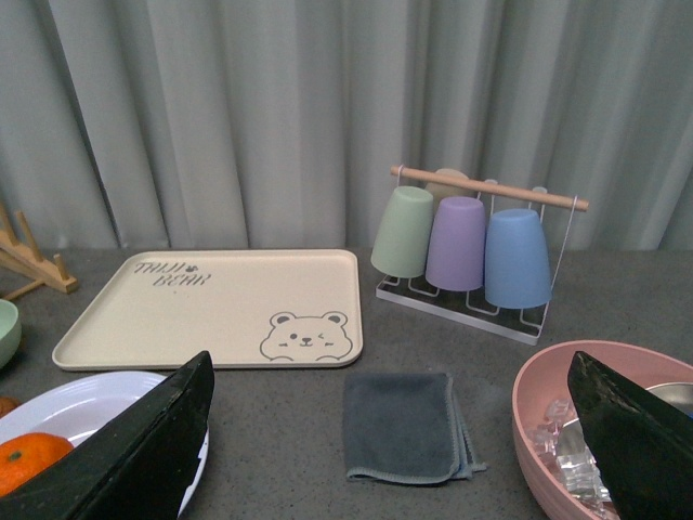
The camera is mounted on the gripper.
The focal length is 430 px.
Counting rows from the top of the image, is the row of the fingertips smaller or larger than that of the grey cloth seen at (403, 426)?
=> smaller
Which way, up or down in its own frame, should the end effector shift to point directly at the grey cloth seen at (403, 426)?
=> down
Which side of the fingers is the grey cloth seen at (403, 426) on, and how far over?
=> 4.7 cm to the right
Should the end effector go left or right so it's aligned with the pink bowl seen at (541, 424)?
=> right
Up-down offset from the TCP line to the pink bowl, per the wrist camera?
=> 26.1 cm down
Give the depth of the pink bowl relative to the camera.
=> 40.2 cm
